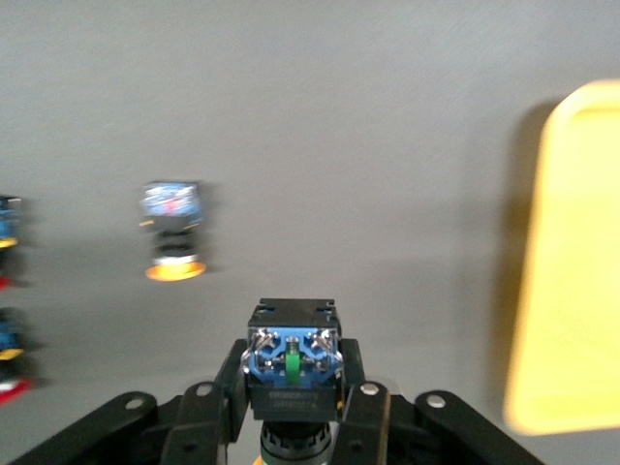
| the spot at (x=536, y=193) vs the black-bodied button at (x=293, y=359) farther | the spot at (x=536, y=193) |
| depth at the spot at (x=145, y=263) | 32.4cm |
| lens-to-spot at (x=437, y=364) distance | 37.7cm |
